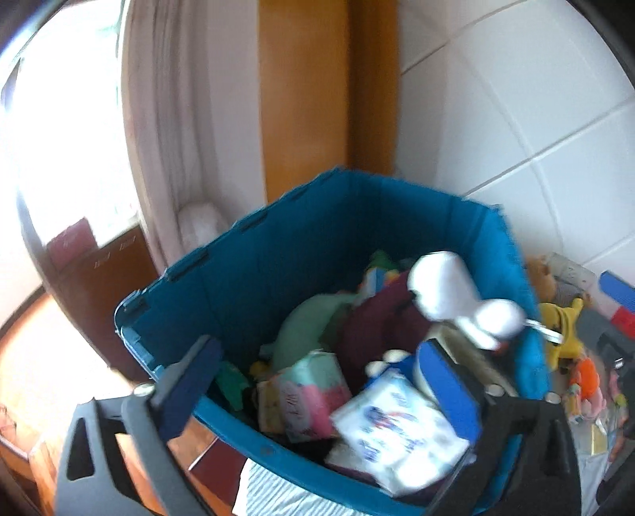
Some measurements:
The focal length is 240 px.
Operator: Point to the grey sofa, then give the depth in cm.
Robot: The camera can't see the grey sofa from here.
Operator: is there a blue plastic crate here
True or false?
Robot: True.
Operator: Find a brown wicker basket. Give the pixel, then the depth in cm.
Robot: I can't see the brown wicker basket here.
Operator: How far away from the viewer does the pink-green pack sit?
Robot: Roughly 20.3 cm.
